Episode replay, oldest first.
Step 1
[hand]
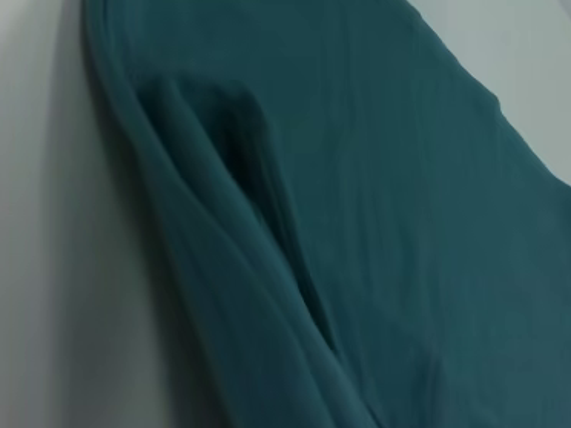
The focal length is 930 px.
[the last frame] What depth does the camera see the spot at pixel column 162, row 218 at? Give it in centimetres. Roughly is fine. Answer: 29cm
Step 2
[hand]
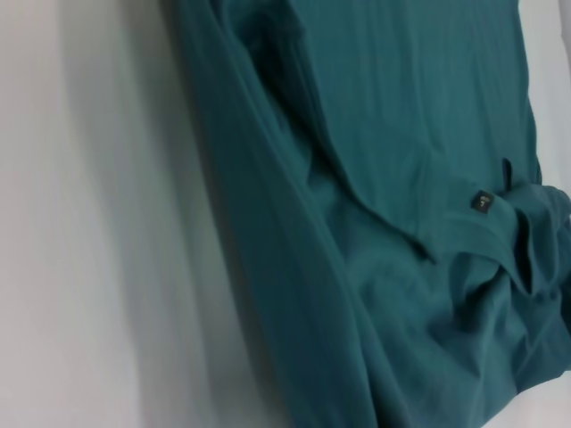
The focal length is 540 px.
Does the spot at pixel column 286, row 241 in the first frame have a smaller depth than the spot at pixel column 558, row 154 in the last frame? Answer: Yep
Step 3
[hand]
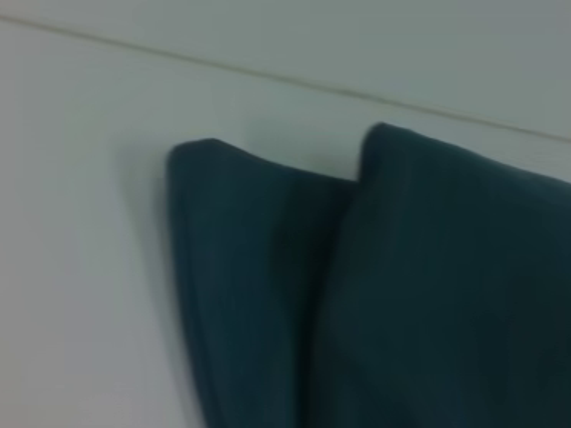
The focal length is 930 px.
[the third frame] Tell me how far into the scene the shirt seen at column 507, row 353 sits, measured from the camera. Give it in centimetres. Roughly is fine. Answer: 25cm
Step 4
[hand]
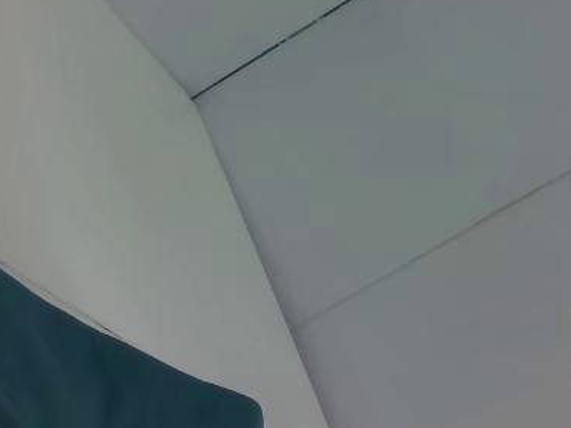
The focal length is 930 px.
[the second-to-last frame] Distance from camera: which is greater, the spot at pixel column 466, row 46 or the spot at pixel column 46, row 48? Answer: The spot at pixel column 466, row 46
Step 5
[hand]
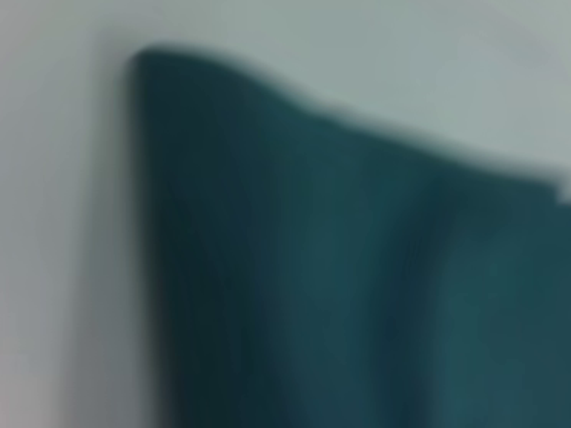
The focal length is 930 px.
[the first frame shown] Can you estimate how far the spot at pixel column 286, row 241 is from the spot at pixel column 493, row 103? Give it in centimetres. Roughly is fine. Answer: 37cm
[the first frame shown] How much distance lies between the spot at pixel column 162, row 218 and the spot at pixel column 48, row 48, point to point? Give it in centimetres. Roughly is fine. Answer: 6cm
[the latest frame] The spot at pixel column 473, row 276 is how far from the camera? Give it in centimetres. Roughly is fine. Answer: 43cm
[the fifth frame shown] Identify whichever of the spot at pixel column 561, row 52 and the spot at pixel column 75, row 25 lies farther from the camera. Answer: The spot at pixel column 561, row 52
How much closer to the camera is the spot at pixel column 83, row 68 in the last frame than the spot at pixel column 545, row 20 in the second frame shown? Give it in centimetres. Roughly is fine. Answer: 45cm
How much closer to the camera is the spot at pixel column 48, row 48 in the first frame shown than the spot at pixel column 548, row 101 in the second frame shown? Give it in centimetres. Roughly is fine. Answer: 41cm
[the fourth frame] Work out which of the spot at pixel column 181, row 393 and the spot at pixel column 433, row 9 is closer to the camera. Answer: The spot at pixel column 181, row 393
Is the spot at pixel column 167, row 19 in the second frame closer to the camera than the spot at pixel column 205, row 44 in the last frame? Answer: Yep
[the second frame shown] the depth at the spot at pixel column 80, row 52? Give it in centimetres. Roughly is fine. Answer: 17cm
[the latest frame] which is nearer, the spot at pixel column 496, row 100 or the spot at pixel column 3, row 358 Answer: The spot at pixel column 3, row 358
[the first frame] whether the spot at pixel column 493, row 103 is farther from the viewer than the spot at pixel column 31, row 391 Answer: Yep
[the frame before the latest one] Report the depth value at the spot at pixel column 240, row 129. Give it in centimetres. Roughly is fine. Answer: 127cm
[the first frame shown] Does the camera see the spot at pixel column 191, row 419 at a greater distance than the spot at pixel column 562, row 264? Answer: Nope
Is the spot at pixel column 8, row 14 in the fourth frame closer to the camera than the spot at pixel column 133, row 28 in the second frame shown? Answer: Nope
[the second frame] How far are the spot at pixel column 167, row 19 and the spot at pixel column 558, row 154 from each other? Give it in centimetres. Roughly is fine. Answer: 62cm
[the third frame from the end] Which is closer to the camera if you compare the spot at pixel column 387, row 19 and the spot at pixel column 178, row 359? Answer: The spot at pixel column 178, row 359
